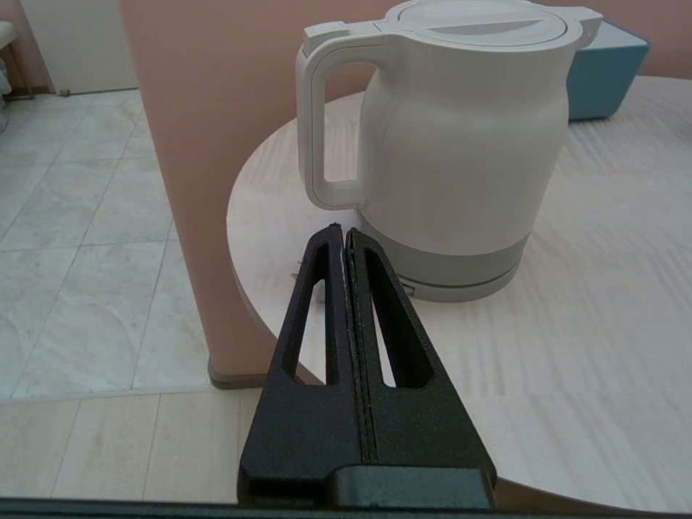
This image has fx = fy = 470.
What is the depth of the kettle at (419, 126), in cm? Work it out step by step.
True size ≈ 17.4 cm
Endpoints: (296, 87), (553, 170)
Size in pixels = √((553 - 296)² + (170 - 87)²) = 270 px
Distance = focal length · true size / size in pixels = 470 · 17.4 / 270 = 30.3 cm
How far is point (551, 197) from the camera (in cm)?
47.0
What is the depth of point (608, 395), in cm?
30.2
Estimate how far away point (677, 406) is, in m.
0.296
